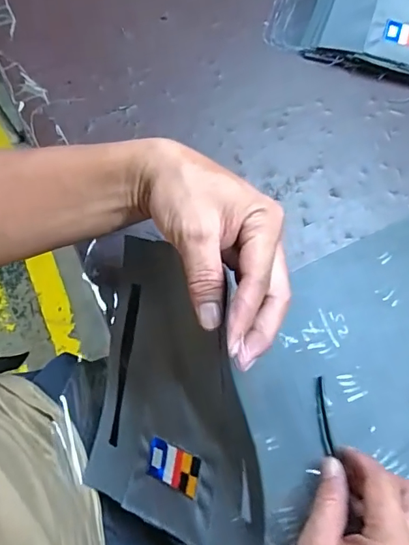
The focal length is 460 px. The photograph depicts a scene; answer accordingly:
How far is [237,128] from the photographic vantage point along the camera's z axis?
0.474m

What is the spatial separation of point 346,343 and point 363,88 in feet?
0.931

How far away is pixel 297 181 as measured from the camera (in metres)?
0.446

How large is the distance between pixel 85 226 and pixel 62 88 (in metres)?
0.239

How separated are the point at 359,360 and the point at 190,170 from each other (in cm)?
21.7

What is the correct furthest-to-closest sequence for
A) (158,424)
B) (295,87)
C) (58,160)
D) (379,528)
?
(295,87) → (158,424) → (58,160) → (379,528)

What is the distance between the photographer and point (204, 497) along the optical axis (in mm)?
339

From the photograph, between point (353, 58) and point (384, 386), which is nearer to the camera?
point (384, 386)

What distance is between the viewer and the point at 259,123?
47.1 centimetres

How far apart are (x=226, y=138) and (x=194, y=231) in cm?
22.6

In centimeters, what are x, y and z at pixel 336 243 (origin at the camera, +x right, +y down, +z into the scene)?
(12.3, -2.8, 42.4)

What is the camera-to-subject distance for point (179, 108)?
48.3 cm

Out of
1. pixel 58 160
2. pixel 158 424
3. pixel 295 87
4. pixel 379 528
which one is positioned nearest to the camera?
pixel 379 528

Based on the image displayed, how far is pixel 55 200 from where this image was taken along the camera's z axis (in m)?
0.325

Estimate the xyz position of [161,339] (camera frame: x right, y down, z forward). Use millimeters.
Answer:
(-34, 53, 371)

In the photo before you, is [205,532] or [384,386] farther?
[384,386]

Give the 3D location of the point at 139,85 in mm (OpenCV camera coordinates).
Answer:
(-70, -203, 493)

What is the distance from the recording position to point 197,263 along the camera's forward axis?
277 mm

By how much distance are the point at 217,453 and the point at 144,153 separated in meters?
0.220

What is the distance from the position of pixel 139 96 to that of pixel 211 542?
0.419 meters

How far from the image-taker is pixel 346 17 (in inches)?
20.39

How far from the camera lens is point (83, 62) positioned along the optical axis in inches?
20.18

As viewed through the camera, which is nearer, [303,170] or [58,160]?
[58,160]
